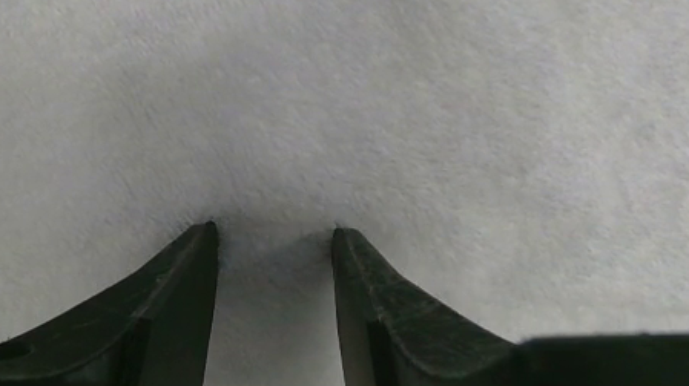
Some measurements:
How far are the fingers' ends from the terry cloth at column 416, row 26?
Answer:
2.4 in.
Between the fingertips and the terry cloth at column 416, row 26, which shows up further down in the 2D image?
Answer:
The fingertips.
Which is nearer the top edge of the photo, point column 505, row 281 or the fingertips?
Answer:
The fingertips.
